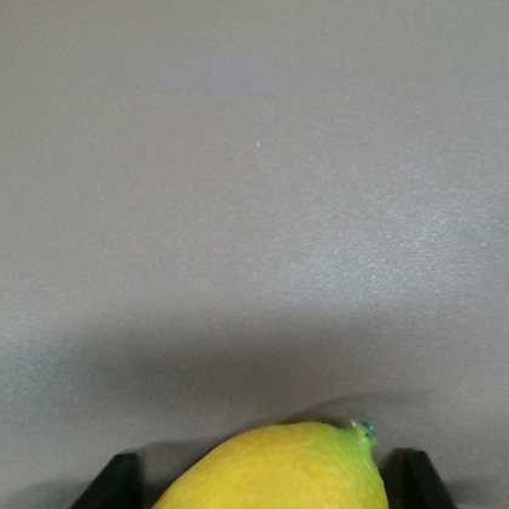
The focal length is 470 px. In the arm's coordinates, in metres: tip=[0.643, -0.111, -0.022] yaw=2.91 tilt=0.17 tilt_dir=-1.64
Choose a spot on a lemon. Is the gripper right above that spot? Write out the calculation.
Lemon: pixel (276, 507)
Where the gripper would land: (272, 461)
Gap right in the image: about 0.006 m
Gap up in the image: about 0.005 m, after correcting for the viewing angle (in raw pixels, the point is below the landing spot)
Image right, in the arm's axes = (cos(yaw), sin(yaw)) = (cos(2.91), sin(2.91)) = (-0.973, 0.230)
Image up, in the arm's axes = (-sin(yaw), cos(yaw)) = (-0.230, -0.973)
Move = gap right * image right + gap up * image up = 0.006 * (-0.973, 0.230) + 0.005 * (-0.230, -0.973) = (-0.007, -0.003) m
New position = tip + move = (0.643, -0.111) + (-0.007, -0.003) = (0.636, -0.114) m
Length of the move = sqrt((-0.007)^2 + (-0.003)^2) = 0.008 m
Lined up (within 0.02 m)? 0.008 < 0.02, so yes
